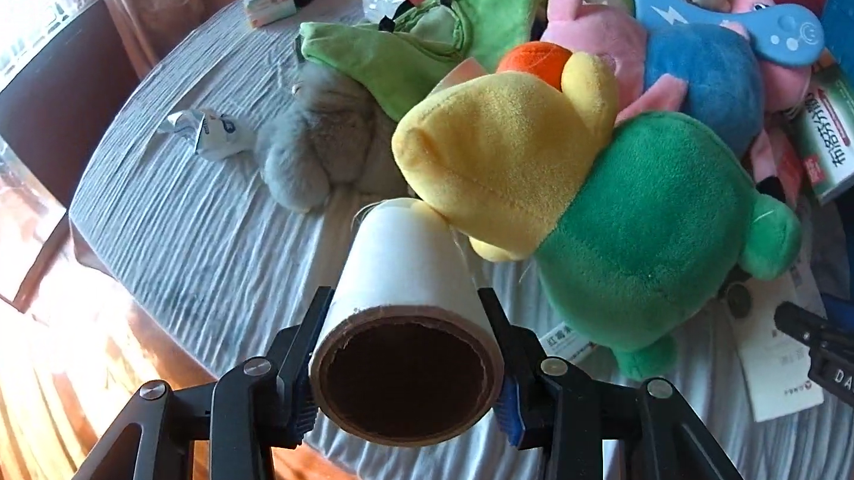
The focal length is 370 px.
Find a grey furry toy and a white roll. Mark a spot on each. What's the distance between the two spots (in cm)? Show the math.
Grey furry toy: pixel (332, 134), depth ≈ 23.7 cm
White roll: pixel (395, 300), depth ≈ 7.4 cm
Difference across the image ≈ 8.0 cm
Depth difference = 23.7 − 7.4 = 16.3 cm
Straight-line distance = √(difference across the image² + depth difference²) = √(8.0² + 16.3²) = 18.2 cm
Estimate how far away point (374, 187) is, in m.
0.266
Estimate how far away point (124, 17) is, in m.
0.956
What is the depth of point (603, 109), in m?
0.126
